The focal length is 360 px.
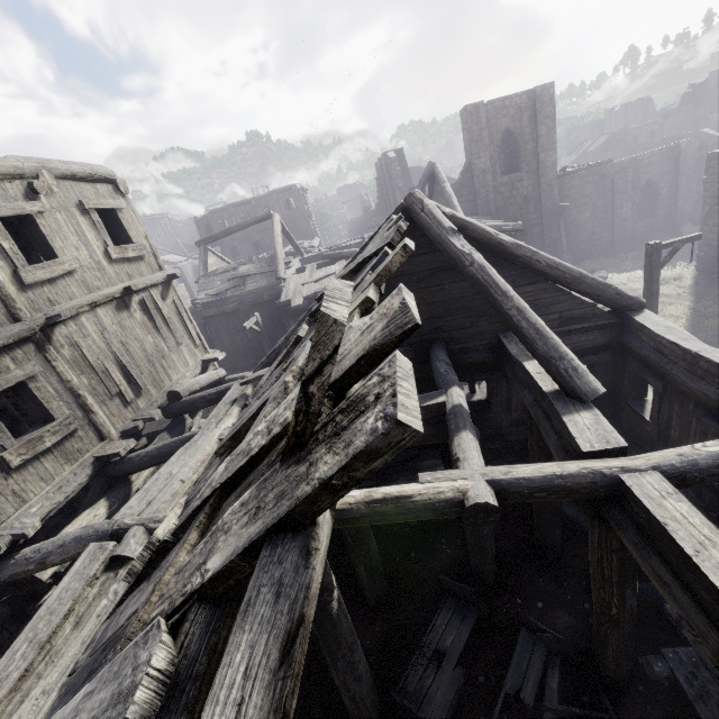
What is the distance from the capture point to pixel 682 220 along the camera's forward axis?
27328mm

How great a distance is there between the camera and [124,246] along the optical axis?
935cm

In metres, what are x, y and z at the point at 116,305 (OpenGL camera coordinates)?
(-5.93, 1.33, -8.77)

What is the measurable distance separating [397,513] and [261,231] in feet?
118

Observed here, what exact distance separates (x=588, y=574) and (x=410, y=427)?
382 inches

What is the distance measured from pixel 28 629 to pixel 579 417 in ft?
22.5

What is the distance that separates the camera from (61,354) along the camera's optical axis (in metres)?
7.21

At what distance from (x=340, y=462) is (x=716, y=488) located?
25.8ft

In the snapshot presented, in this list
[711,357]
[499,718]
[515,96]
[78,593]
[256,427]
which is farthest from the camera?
[515,96]

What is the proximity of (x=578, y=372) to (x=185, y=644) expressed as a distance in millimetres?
5458

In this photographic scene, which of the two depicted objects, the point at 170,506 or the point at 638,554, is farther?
the point at 170,506

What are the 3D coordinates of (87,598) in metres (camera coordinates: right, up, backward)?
(-3.10, -2.72, -4.09)

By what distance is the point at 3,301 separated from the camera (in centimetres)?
649

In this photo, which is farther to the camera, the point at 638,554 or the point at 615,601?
the point at 615,601

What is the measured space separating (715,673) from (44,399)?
11.1 m

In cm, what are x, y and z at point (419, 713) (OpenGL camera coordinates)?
(99, -585, -593)

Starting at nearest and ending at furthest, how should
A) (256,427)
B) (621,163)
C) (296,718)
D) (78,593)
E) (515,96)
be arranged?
(256,427) → (78,593) → (296,718) → (515,96) → (621,163)

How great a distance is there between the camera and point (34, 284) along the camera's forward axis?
707cm

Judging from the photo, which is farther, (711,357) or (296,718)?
(296,718)

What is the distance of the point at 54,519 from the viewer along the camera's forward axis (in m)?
8.33

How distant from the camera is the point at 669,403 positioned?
689cm

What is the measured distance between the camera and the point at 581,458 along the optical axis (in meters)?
4.46

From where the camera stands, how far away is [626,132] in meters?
48.2
